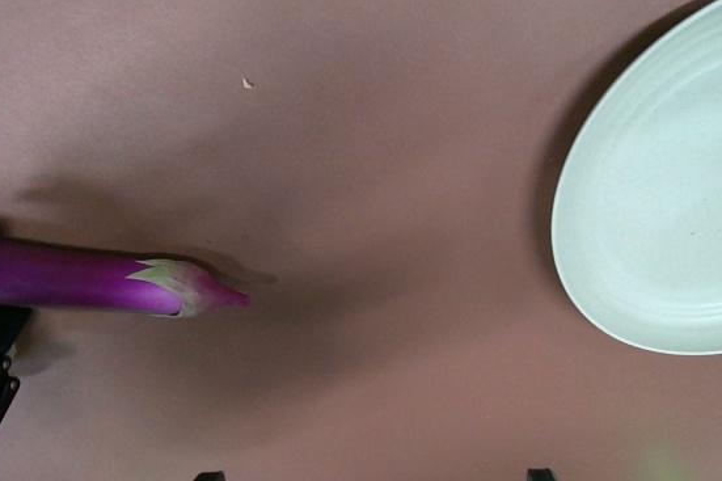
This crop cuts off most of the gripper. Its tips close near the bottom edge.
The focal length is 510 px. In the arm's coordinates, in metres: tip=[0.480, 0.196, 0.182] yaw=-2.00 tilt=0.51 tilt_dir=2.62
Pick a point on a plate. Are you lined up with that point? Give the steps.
Plate: at (674, 253)
Where the gripper would land: (403, 221)
Gap right in the image ≈ 0.168 m
Gap up in the image ≈ -0.020 m
Image right, in the arm's axes = (cos(yaw), sin(yaw)) = (cos(-2.00), sin(-2.00)) = (-0.416, -0.909)
Image up, in the arm's axes = (-sin(yaw), cos(yaw)) = (0.909, -0.416)
Move = gap right × image right + gap up × image up = 0.168 × (-0.416, -0.909) + (-0.020) × (0.909, -0.416) = (-0.088, -0.144) m
Goal = tip + move = (0.480, 0.196) + (-0.088, -0.144) = (0.392, 0.052) m
Distance to move = √((-0.088)² + (-0.144)²) = 0.169 m
Lined up (within 0.02 m)? 0.169 ≥ 0.02, so no
